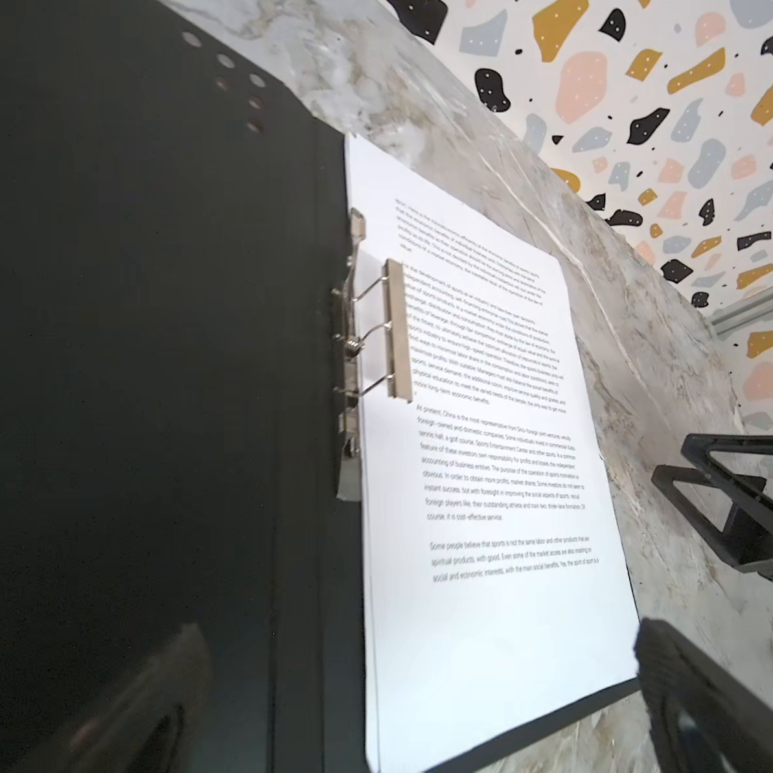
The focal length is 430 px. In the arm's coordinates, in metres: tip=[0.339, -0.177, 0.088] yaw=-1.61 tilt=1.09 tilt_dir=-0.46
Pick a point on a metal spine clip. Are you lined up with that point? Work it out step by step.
Metal spine clip: at (399, 339)
Where the gripper would land if lowered vertically: (283, 652)
Error right in the picture: about 0.028 m
Error up in the picture: about 0.117 m
Picture right, in the arm's axes = (cos(yaw), sin(yaw)) = (cos(-1.61), sin(-1.61)) = (-0.039, -0.999)
Picture up, in the arm's axes = (-sin(yaw), cos(yaw)) = (0.999, -0.039)
Move = error right * picture right + error up * picture up = 0.028 * (-0.039, -0.999) + 0.117 * (0.999, -0.039) = (0.116, -0.033) m
Goal = tip + move = (0.339, -0.177) + (0.116, -0.033) = (0.455, -0.210) m
Length of the move = sqrt(0.116^2 + (-0.033)^2) = 0.121 m
Lined up (within 0.02 m)? 0.121 >= 0.02, so no
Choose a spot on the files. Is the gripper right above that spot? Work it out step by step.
Files: at (481, 467)
Where the gripper would land if lowered vertically: (283, 652)
Error right in the picture: about 0.102 m
Error up in the picture: about 0.082 m
Picture right, in the arm's axes = (cos(yaw), sin(yaw)) = (cos(-1.61), sin(-1.61)) = (-0.039, -0.999)
Picture up, in the arm's axes = (-sin(yaw), cos(yaw)) = (0.999, -0.039)
Move = error right * picture right + error up * picture up = 0.102 * (-0.039, -0.999) + 0.082 * (0.999, -0.039) = (0.078, -0.105) m
Goal = tip + move = (0.339, -0.177) + (0.078, -0.105) = (0.417, -0.282) m
Length of the move = sqrt(0.078^2 + (-0.105)^2) = 0.131 m
Lined up (within 0.02 m)? 0.131 >= 0.02, so no
